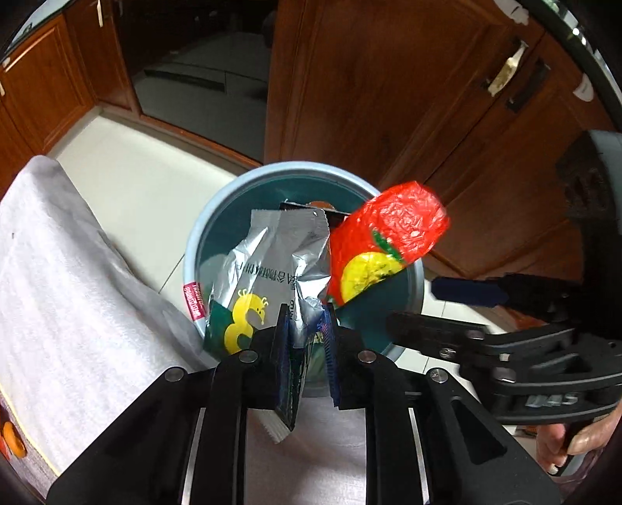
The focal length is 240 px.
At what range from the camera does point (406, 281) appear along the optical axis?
0.790 feet

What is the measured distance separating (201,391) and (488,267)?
0.68 metres

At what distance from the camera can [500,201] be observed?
1.114ft

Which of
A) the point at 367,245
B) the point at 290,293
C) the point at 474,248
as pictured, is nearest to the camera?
the point at 290,293

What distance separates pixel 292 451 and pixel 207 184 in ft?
2.48

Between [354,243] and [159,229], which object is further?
[159,229]

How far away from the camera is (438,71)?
0.23 metres

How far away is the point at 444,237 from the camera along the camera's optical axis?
1.693 ft

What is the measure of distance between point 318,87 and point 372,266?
33.1cm

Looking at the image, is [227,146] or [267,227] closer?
[267,227]

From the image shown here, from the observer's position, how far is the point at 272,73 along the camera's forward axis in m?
0.35

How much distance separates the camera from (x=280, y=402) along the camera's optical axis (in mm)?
64

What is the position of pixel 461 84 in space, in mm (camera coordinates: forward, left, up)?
(221, -226, 242)

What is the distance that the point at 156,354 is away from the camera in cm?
12.0

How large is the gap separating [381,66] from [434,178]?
23.1 centimetres

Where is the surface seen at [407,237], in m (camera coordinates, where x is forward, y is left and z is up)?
(0.234, -0.108, 0.016)

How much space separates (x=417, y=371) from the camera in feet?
1.96

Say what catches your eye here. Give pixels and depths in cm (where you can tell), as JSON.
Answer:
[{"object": "round teal plastic trash bin", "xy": [303, 175], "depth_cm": 25.4}, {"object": "crinkled red-and-yellow snack wrapper", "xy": [385, 237], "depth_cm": 23.9}, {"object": "grey cloth-covered table", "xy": [70, 295]}]
